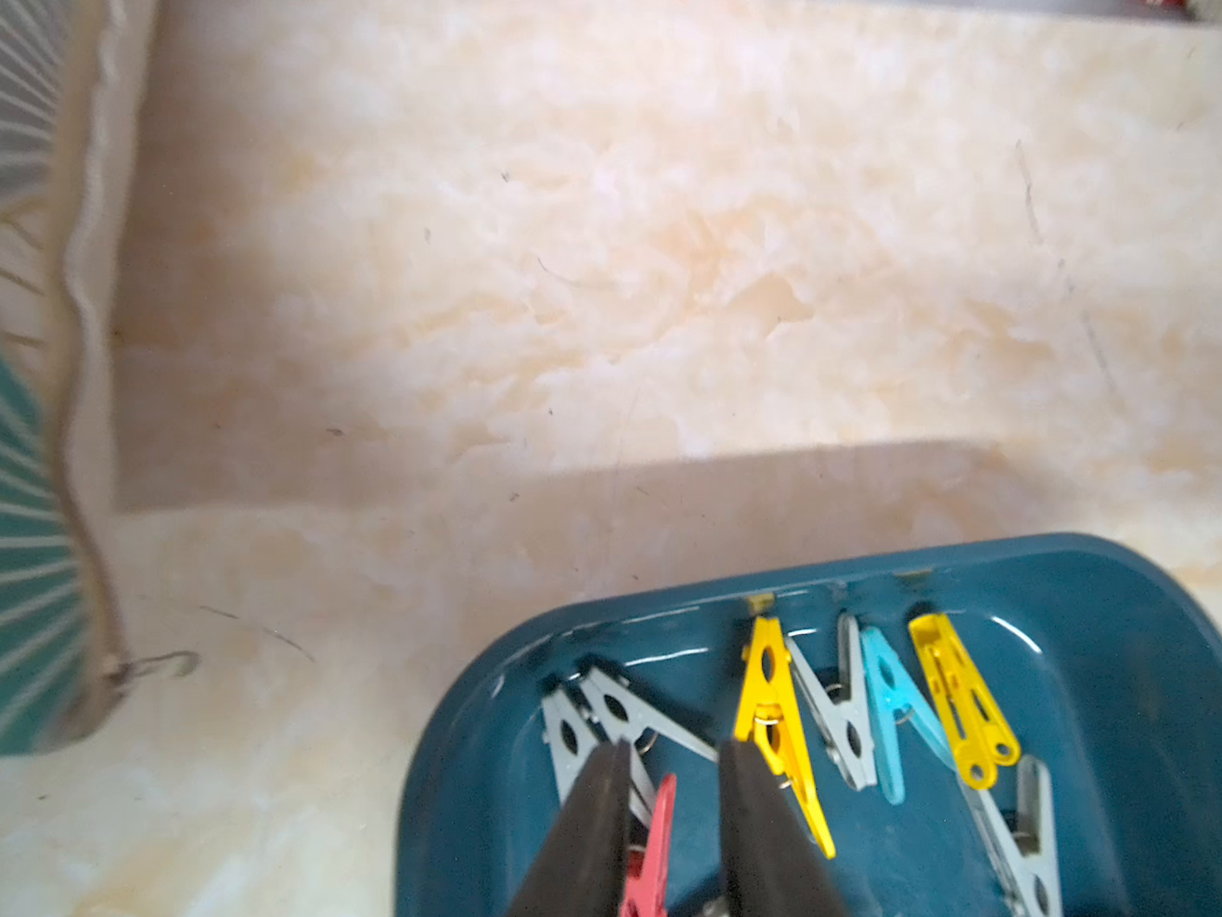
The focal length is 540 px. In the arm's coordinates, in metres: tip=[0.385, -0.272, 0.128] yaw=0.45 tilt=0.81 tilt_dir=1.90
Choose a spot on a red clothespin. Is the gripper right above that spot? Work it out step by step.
Red clothespin: at (642, 914)
Going straight down, the gripper lands at: (635, 720)
Offset right in the image ≈ 0.003 m
Offset up in the image ≈ -0.053 m
Image right, in the arm's axes = (cos(yaw), sin(yaw)) = (cos(0.45), sin(0.45)) = (0.900, 0.435)
Image up, in the arm's axes = (-sin(yaw), cos(yaw)) = (-0.435, 0.900)
Move = offset right · image right + offset up · image up = 0.003 · (0.900, 0.435) + (-0.053) · (-0.435, 0.900) = (0.026, -0.046) m
Goal = tip + move = (0.385, -0.272) + (0.026, -0.046) = (0.411, -0.318) m
Length of the move = √(0.026² + (-0.046)²) = 0.053 m
Lined up (within 0.02 m)? 0.053 ≥ 0.02, so no
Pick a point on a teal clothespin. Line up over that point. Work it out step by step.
Teal clothespin: at (900, 703)
Going straight down, the gripper lands at: (635, 720)
Offset right in the image ≈ 0.098 m
Offset up in the image ≈ 0.004 m
Image right, in the arm's axes = (cos(yaw), sin(yaw)) = (cos(0.45), sin(0.45)) = (0.900, 0.435)
Image up, in the arm's axes = (-sin(yaw), cos(yaw)) = (-0.435, 0.900)
Move = offset right · image right + offset up · image up = 0.098 · (0.900, 0.435) + 0.004 · (-0.435, 0.900) = (0.086, 0.046) m
Goal = tip + move = (0.385, -0.272) + (0.086, 0.046) = (0.471, -0.226) m
Length of the move = √(0.086² + 0.046²) = 0.098 m
Already lined up (within 0.02 m)? 0.098 ≥ 0.02, so no
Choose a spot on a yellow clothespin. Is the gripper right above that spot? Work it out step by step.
Yellow clothespin: at (986, 746)
Going straight down, the gripper lands at: (635, 720)
Offset right in the image ≈ 0.123 m
Offset up in the image ≈ -0.010 m
Image right, in the arm's axes = (cos(yaw), sin(yaw)) = (cos(0.45), sin(0.45)) = (0.900, 0.435)
Image up, in the arm's axes = (-sin(yaw), cos(yaw)) = (-0.435, 0.900)
Move = offset right · image right + offset up · image up = 0.123 · (0.900, 0.435) + (-0.010) · (-0.435, 0.900) = (0.115, 0.045) m
Goal = tip + move = (0.385, -0.272) + (0.115, 0.045) = (0.500, -0.227) m
Length of the move = √(0.115² + 0.045²) = 0.123 m
Lined up (within 0.02 m)? 0.123 ≥ 0.02, so no
